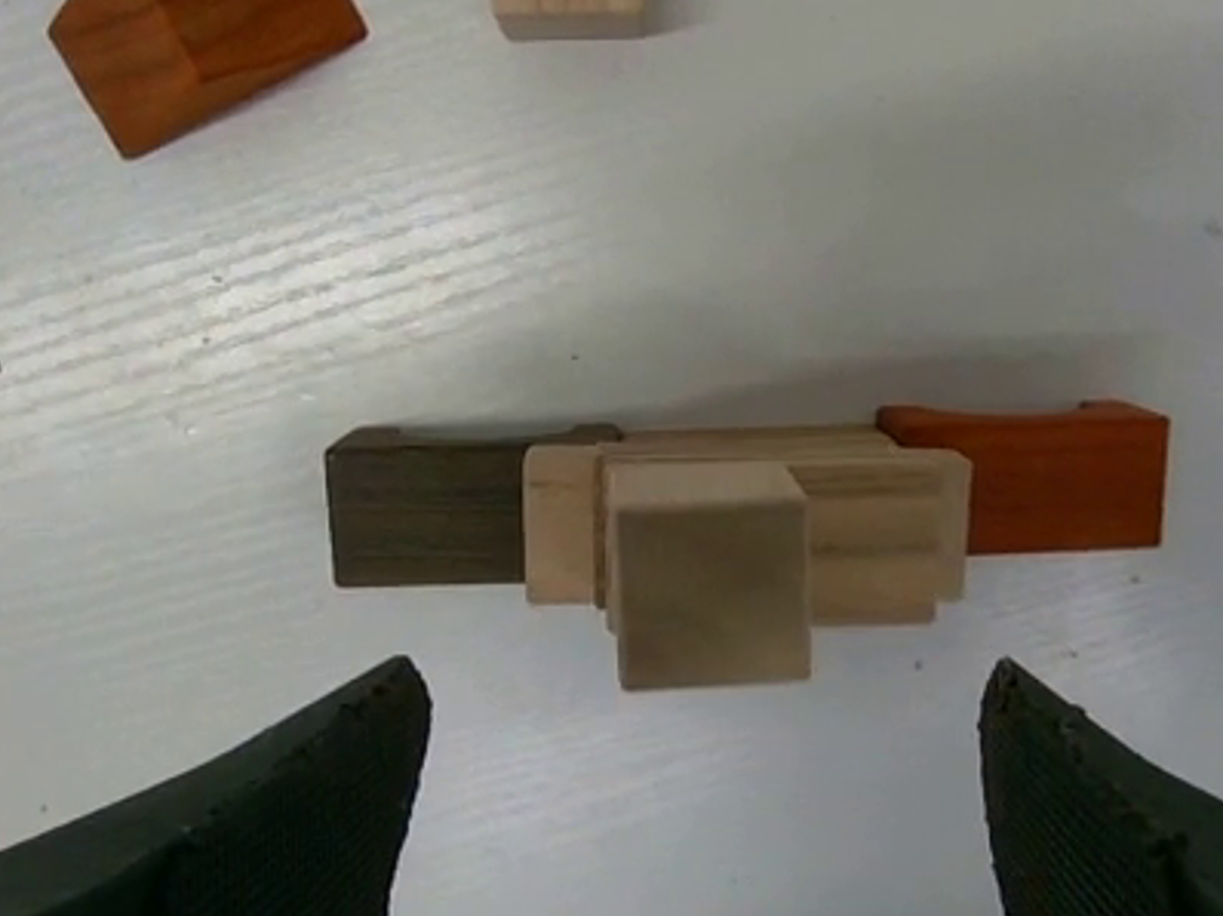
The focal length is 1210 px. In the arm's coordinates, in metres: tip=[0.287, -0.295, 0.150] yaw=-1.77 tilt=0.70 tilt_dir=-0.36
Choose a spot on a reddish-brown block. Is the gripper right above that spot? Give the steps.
Reddish-brown block: pixel (195, 10)
Going straight down, the gripper lands at: (675, 610)
Error right in the image ≈ -0.084 m
Error up in the image ≈ 0.099 m
Image right, in the arm's axes = (cos(yaw), sin(yaw)) = (cos(-1.77), sin(-1.77)) = (-0.198, -0.980)
Image up, in the arm's axes = (-sin(yaw), cos(yaw)) = (0.980, -0.198)
Move = error right · image right + error up · image up = -0.084 · (-0.198, -0.980) + 0.099 · (0.980, -0.198) = (0.114, 0.063) m
New position = tip + move = (0.287, -0.295) + (0.114, 0.063) = (0.401, -0.232) m
Length of the move = √(0.114² + 0.063²) = 0.130 m
Lined up (within 0.02 m)? 0.130 ≥ 0.02, so no
